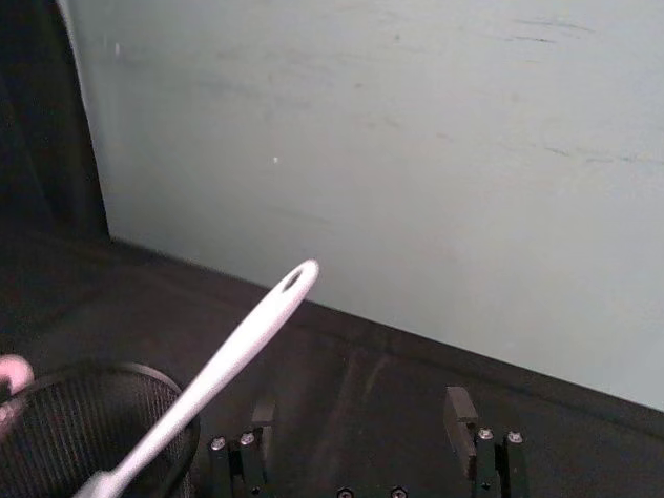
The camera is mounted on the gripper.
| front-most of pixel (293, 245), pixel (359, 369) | Pixel (359, 369). |
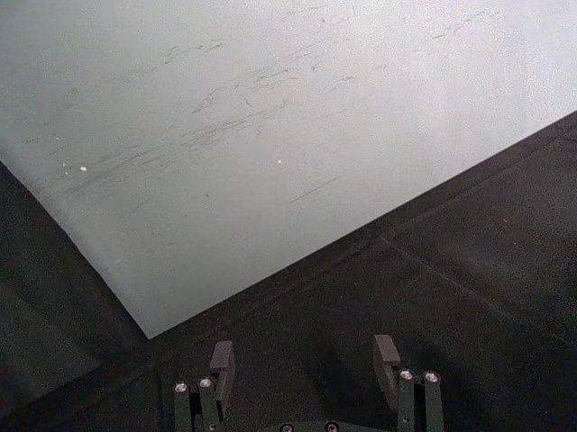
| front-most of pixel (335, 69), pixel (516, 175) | Pixel (516, 175). |
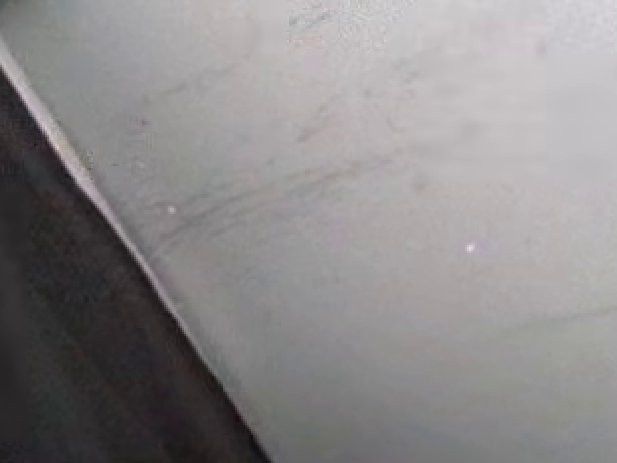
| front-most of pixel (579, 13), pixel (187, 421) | Pixel (579, 13). |
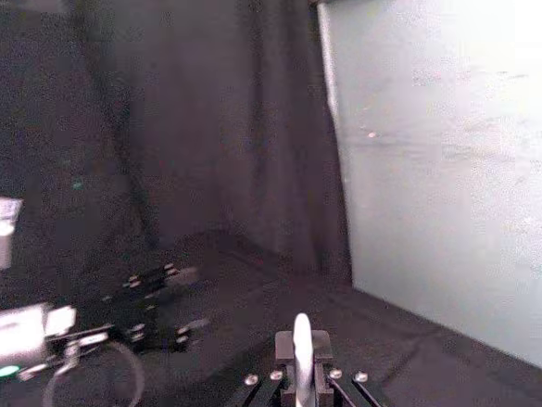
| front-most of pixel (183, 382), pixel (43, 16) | Pixel (183, 382). |
